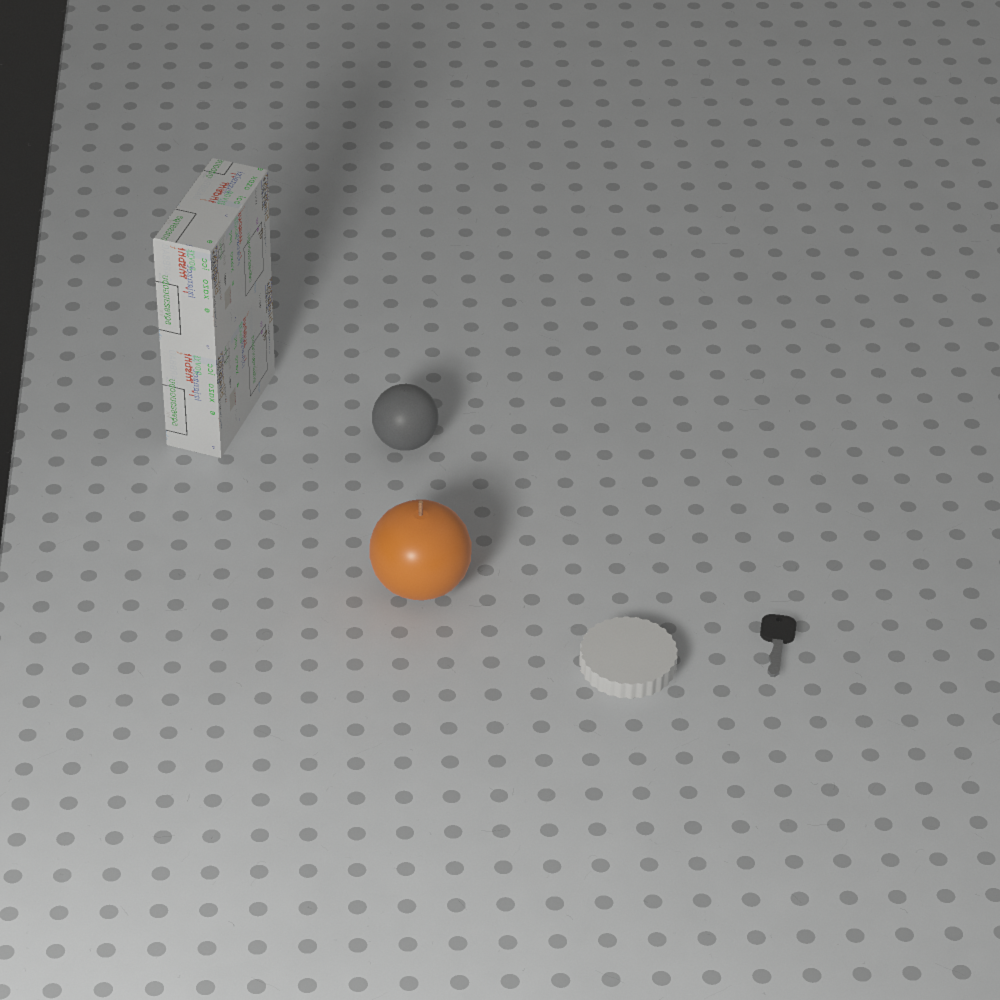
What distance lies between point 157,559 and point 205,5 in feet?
2.09

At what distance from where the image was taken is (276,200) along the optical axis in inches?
83.29

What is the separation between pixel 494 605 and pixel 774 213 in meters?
0.46

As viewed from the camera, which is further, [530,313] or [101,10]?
[101,10]

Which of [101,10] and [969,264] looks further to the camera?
[101,10]

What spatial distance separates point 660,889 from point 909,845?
0.14m

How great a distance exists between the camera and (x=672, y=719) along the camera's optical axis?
5.692 feet

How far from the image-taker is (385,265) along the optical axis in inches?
81.12

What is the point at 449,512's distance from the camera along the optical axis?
70.43 inches

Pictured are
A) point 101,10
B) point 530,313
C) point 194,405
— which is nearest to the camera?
point 194,405

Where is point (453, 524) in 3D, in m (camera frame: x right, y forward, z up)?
(-0.028, 1.782, -0.015)

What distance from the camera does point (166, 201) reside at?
2112mm

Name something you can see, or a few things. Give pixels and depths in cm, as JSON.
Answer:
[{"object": "key", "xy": [778, 636], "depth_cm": 178.4}, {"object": "ball", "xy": [405, 417], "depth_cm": 188.2}]

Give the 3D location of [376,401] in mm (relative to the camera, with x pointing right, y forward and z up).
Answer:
(-79, 1899, 63)

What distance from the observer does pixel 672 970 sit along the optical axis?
1.59 metres

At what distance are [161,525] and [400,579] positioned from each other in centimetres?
17.3

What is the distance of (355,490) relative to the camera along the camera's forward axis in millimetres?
1882

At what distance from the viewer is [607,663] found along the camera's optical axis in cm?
175.2
